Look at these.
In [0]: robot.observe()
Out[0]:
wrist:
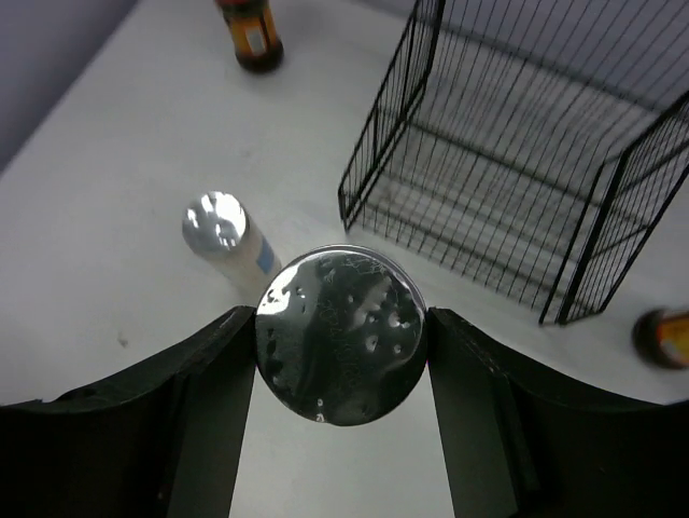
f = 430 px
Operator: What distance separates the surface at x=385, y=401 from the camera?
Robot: 13.0 cm
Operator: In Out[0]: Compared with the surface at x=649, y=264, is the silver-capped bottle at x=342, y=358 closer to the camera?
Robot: Yes
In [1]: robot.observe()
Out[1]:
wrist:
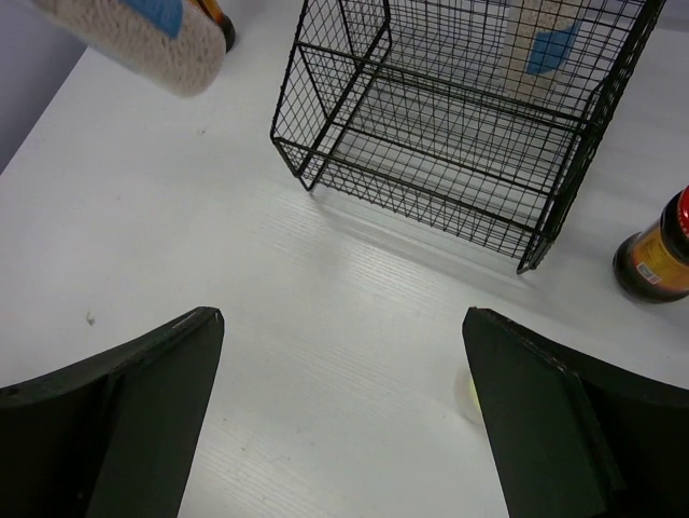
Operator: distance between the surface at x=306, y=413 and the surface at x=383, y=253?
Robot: 18.0 cm
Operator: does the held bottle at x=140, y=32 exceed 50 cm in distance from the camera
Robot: No
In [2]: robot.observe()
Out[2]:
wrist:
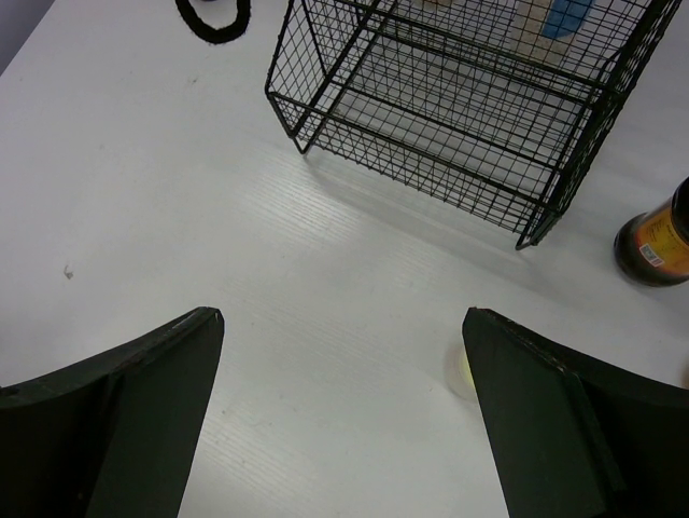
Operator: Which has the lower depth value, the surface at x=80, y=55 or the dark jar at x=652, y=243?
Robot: The dark jar at x=652, y=243
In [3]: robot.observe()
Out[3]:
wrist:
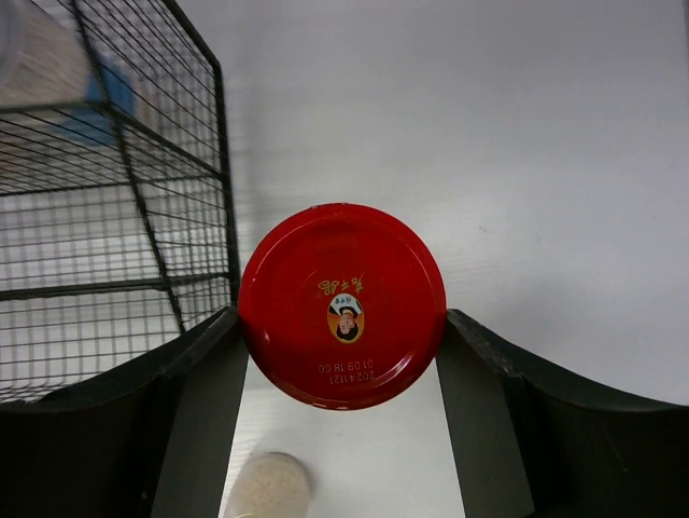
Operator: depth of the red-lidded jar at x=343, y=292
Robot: 13.0 cm
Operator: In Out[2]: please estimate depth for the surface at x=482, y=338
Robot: 13.0 cm
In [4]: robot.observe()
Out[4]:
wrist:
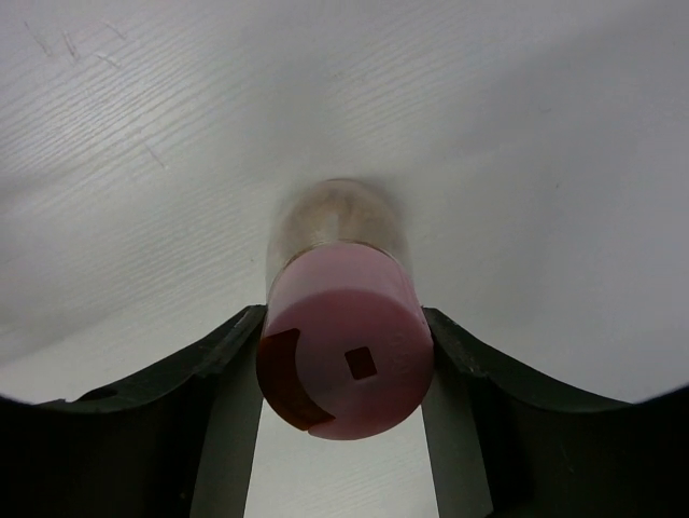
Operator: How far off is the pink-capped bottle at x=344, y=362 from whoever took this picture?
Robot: 10.9 cm
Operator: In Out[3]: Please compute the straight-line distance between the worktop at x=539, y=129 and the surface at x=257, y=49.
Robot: 23.6 cm
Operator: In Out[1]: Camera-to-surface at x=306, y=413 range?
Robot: 41.5 cm
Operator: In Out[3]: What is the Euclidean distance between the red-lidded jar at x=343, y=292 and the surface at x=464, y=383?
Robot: 4.3 cm
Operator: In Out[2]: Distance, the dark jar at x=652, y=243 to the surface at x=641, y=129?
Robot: 15.2 cm
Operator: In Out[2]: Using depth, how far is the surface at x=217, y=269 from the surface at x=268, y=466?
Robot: 20.0 cm
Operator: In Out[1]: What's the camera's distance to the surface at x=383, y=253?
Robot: 45.0 cm
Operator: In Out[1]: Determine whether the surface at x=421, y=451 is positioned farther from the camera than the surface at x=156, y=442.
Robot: Yes
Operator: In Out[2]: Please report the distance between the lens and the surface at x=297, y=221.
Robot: 44.8 cm
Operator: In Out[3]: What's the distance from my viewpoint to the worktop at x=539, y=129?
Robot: 33.8 cm
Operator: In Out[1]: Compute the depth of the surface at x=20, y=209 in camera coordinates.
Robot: 58.8 cm
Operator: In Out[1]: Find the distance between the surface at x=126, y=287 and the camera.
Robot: 50.7 cm
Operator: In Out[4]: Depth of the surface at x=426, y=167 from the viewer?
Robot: 20.2 cm
